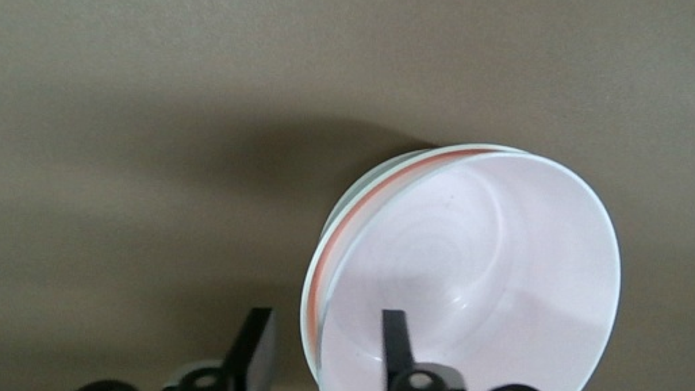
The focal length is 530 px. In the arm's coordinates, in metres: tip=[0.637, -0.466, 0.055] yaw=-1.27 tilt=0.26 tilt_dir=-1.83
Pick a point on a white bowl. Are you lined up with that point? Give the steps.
White bowl: pixel (330, 249)
Going straight down, the gripper lands at: (325, 333)
Error right in the picture ≈ 0.004 m
Error up in the picture ≈ 0.026 m
Picture right, in the arm's axes = (cos(yaw), sin(yaw)) = (cos(-1.27), sin(-1.27)) = (0.296, -0.955)
Picture up, in the arm's axes = (-sin(yaw), cos(yaw)) = (0.955, 0.296)
Move = error right × picture right + error up × picture up = 0.004 × (0.296, -0.955) + 0.026 × (0.955, 0.296) = (0.026, 0.004) m
Goal = tip + move = (0.637, -0.466) + (0.026, 0.004) = (0.663, -0.462) m
Length of the move = √(0.026² + 0.004²) = 0.026 m
Lined up (within 0.02 m)? 0.026 ≥ 0.02, so no
